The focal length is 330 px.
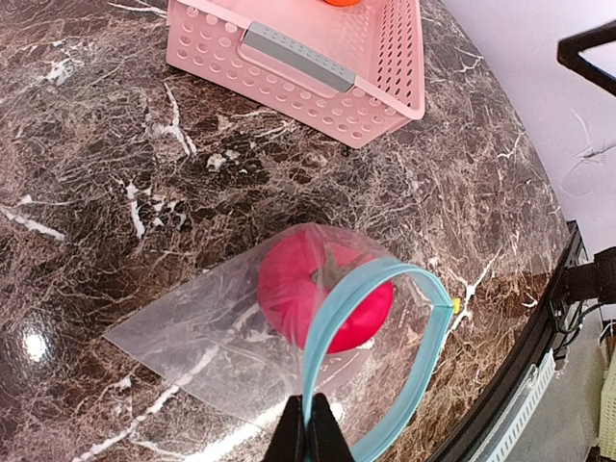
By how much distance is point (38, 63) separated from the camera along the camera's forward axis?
0.188m

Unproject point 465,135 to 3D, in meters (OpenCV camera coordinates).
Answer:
(0.227, -0.133, 0.402)

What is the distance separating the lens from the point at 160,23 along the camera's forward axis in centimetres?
24.5

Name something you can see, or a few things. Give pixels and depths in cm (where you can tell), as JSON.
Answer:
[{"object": "teal zipper", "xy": [327, 319], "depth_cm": 9.2}, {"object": "red food", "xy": [318, 294]}, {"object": "clear zip-top bag", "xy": [193, 337]}]

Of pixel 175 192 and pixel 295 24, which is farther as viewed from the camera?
pixel 295 24

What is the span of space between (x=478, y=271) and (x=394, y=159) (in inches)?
6.48

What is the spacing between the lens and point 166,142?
224 mm

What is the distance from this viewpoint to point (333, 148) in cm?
29.0

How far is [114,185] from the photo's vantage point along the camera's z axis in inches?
7.90

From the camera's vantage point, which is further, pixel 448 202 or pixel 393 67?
pixel 448 202

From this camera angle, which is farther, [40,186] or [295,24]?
[295,24]

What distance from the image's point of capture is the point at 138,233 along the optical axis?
7.92 inches

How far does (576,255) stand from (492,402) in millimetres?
430

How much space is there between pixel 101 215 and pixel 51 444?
15.9 centimetres

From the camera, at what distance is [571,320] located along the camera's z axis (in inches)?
17.14

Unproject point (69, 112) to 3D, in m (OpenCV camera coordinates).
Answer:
(-0.173, -0.090, 0.195)

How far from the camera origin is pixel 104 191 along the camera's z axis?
19.7cm

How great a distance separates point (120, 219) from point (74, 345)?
0.289ft
